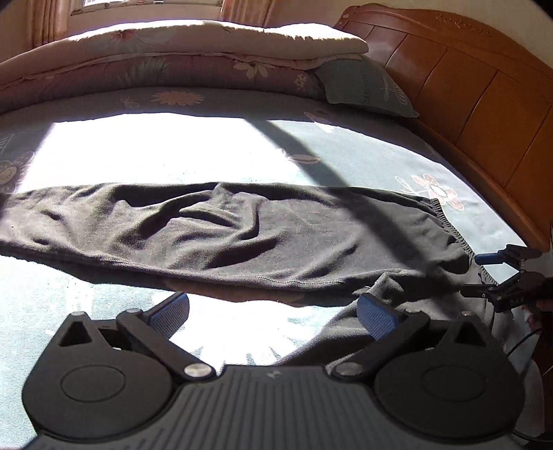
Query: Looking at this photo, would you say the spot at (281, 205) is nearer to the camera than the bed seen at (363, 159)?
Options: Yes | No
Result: Yes
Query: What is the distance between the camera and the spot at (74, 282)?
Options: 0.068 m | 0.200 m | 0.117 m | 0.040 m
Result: 0.200 m
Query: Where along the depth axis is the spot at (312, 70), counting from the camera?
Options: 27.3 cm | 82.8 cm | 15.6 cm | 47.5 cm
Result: 82.8 cm
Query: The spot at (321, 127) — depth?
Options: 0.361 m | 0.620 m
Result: 0.620 m
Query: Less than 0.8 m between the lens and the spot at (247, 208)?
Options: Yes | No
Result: Yes
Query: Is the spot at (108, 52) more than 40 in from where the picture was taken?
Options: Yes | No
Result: No
